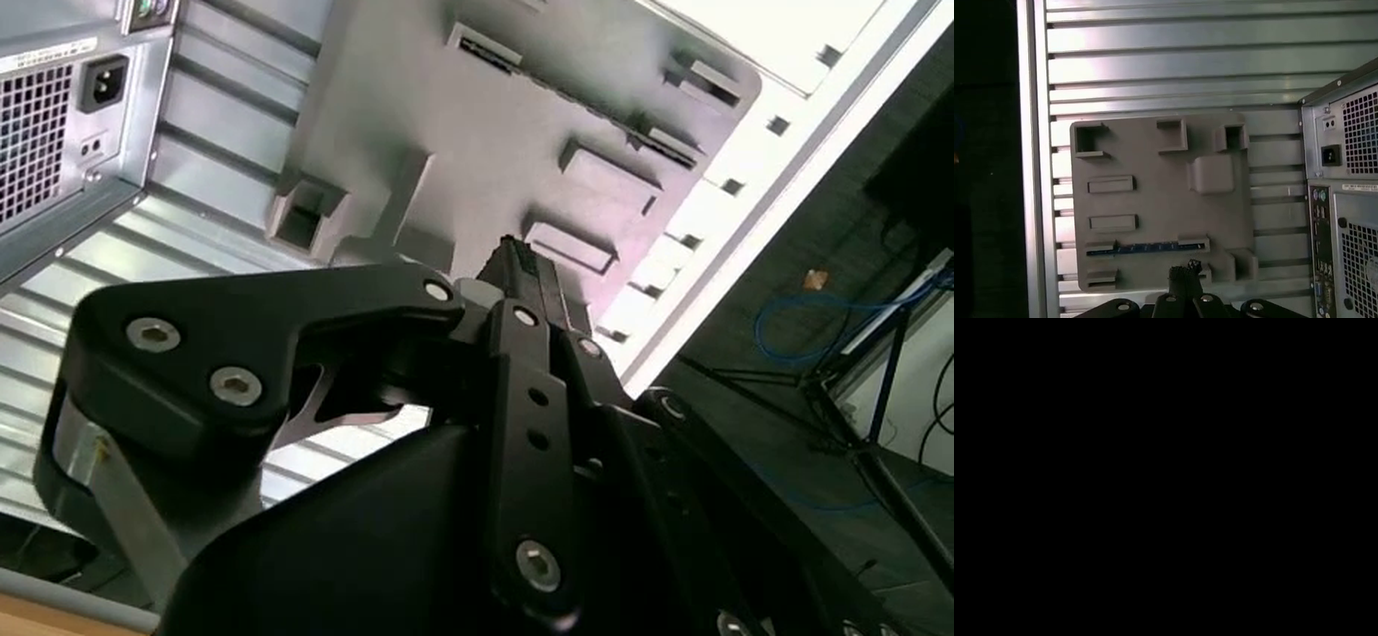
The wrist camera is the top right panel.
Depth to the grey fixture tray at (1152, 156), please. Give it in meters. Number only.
0.352
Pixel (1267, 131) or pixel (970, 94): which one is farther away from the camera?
pixel (970, 94)
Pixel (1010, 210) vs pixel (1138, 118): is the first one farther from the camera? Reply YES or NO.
YES
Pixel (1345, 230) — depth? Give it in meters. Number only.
0.280
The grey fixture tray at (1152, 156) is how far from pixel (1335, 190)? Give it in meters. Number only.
0.204
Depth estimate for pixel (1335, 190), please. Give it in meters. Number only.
0.295
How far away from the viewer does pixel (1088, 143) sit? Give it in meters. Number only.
0.346
